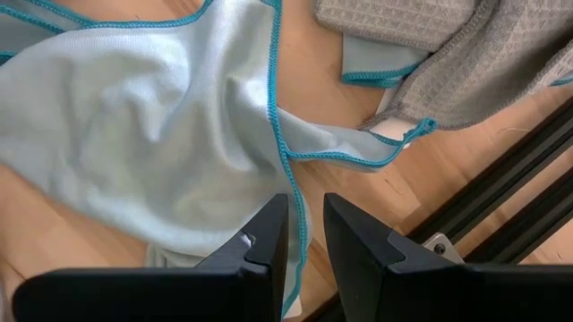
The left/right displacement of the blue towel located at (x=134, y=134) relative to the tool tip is 4.3 inches left.
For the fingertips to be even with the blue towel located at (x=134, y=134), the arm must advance 3.4 inches.
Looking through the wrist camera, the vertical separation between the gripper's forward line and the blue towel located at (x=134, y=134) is 0.2 inches up.
